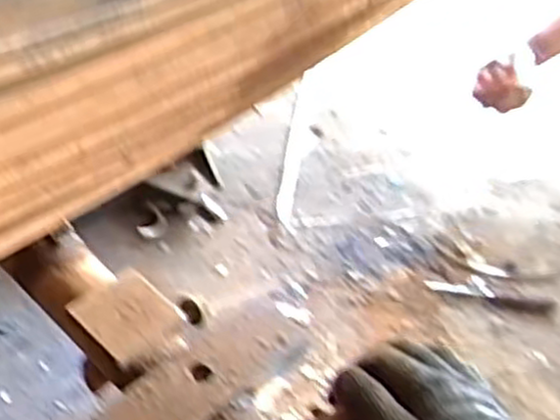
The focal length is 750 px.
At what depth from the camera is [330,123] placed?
168.3 centimetres

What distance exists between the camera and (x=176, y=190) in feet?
4.29

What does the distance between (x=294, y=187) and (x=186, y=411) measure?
3.118 ft

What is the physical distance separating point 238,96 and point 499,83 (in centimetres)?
101.8

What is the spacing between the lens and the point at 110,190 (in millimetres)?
372

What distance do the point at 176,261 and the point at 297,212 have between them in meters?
0.28

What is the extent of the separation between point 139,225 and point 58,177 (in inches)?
38.56

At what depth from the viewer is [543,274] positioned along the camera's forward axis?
1422 mm

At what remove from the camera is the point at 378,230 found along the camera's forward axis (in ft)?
4.72

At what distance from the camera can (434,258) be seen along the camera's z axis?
1407mm

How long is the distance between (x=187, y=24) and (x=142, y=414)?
0.38m

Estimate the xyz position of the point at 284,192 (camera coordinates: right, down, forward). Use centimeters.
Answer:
(-0.3, -3.1, 152.1)

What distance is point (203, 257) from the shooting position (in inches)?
51.39

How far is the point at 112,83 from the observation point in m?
0.32

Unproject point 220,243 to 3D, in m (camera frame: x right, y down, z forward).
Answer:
(-0.108, 0.058, 1.340)

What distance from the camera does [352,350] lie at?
47.07 inches

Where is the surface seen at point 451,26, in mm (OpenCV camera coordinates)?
(311, -354, 1714)

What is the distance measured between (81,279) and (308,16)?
39.0 cm
